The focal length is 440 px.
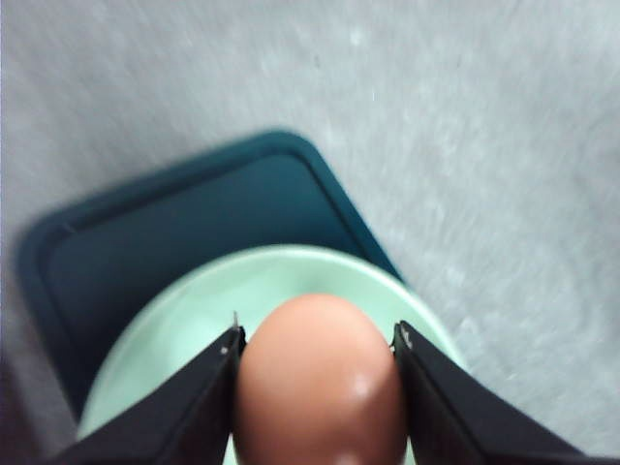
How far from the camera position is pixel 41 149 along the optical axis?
236 millimetres

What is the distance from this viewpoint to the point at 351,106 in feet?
0.95

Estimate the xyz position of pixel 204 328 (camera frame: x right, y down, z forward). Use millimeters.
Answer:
(-49, 41, 185)

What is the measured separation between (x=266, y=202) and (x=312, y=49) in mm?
125

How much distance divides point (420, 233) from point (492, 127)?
105mm

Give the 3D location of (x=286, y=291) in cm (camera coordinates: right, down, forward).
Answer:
(-1.6, 2.6, 19.5)

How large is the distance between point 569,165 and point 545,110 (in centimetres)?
4.6

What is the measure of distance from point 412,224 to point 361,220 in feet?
0.12

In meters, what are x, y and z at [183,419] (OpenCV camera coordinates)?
(-0.026, 0.035, 0.081)

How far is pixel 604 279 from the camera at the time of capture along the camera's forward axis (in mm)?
279

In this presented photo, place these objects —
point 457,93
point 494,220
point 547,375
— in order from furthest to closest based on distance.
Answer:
point 457,93
point 494,220
point 547,375

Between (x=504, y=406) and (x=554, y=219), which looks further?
(x=554, y=219)

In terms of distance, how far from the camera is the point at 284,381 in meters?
0.10

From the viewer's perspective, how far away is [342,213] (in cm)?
24.8

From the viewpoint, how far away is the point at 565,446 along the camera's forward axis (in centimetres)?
7.3

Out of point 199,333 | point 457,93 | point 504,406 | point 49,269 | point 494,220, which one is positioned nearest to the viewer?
point 504,406

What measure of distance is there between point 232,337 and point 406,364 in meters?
0.05

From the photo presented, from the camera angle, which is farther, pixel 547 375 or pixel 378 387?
pixel 547 375

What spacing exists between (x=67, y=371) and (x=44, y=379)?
1.2 centimetres

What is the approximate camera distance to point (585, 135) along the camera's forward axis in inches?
12.75

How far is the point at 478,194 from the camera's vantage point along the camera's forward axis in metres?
0.28

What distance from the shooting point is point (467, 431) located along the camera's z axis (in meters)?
0.08

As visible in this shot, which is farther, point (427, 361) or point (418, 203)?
point (418, 203)
